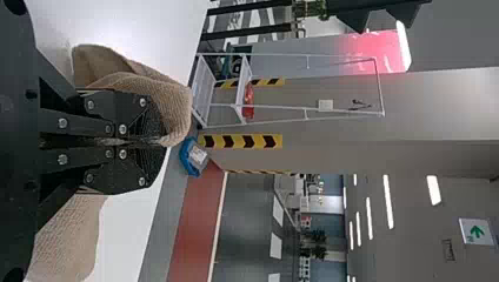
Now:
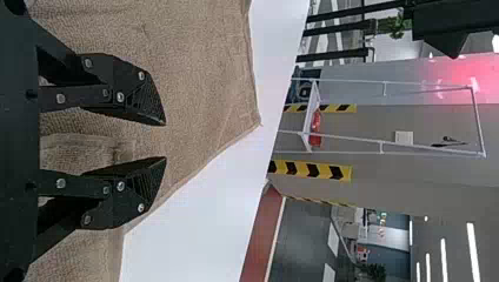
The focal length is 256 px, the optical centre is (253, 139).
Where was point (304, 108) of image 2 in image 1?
[237, 83]
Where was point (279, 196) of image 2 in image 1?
[221, 172]
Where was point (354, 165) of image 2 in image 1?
[284, 132]
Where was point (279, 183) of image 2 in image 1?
[218, 158]
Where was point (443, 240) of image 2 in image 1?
[367, 198]
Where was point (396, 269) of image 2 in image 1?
[334, 231]
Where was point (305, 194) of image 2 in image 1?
[244, 167]
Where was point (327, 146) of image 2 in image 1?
[259, 116]
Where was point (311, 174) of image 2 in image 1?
[247, 145]
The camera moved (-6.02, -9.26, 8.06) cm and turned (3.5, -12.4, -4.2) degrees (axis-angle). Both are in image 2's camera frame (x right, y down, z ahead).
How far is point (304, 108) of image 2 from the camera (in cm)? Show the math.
Same point in image 1: (237, 83)
Lens distortion: small
With the camera's turn undone = (237, 83) rotated by (-3.5, 12.4, 4.2) degrees = (296, 100)
Parallax in x = 296 - 304 = -8 px, too small to triangulate
Depth by eye ≈ 248.0 cm
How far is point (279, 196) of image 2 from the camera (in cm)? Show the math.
Same point in image 1: (221, 172)
Lens distortion: small
With the camera's turn undone = (221, 172) rotated by (-3.5, 12.4, 4.2) degrees = (274, 187)
Parallax in y = 187 - 196 = -9 px, too small to triangulate
Depth by eye ≈ 294.8 cm
